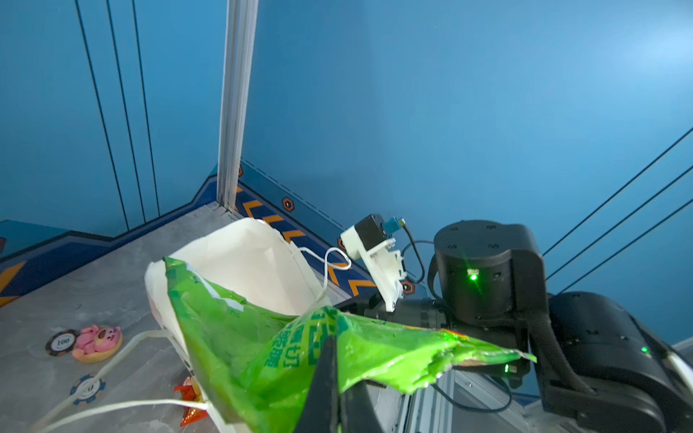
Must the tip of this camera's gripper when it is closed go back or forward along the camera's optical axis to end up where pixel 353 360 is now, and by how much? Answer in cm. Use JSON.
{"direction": "back", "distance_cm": 1.8}

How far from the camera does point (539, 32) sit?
354 millimetres

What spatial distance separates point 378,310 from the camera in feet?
0.767

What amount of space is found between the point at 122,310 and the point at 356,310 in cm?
49.7

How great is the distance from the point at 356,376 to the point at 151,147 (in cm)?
64.0

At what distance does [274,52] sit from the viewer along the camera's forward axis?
545mm

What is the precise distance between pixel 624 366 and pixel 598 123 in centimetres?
37.2

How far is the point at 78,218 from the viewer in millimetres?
474

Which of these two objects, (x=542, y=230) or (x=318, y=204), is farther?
(x=318, y=204)

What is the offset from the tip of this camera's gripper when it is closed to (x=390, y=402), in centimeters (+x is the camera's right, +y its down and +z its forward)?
(11.6, 33.6, 43.4)

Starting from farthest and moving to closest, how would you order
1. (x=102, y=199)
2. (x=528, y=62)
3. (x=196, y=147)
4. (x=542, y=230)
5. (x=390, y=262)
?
(x=196, y=147)
(x=102, y=199)
(x=542, y=230)
(x=528, y=62)
(x=390, y=262)

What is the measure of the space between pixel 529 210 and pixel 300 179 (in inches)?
20.05

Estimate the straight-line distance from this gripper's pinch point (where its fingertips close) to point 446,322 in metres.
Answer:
0.160

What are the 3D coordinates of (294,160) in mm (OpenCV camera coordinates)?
(-114, -129, 640)

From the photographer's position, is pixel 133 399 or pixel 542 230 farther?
pixel 542 230

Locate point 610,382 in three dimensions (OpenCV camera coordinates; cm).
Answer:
(17.6, 10.2, 15.6)

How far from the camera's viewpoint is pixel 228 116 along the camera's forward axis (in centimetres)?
64.4

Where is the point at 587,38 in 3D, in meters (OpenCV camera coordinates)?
(0.347, -0.226, 0.337)

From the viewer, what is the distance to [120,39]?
393 mm

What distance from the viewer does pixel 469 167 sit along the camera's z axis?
0.464 m

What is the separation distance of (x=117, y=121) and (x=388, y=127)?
1.688ft

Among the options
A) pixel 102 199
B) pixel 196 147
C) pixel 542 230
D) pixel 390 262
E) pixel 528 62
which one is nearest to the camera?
pixel 390 262

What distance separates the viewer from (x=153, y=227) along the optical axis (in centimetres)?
63.5

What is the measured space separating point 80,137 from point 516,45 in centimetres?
72.4

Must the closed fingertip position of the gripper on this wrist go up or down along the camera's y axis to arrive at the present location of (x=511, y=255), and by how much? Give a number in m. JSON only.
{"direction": "up", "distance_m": 0.023}

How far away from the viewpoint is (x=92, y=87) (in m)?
0.394

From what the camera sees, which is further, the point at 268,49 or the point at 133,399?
the point at 268,49
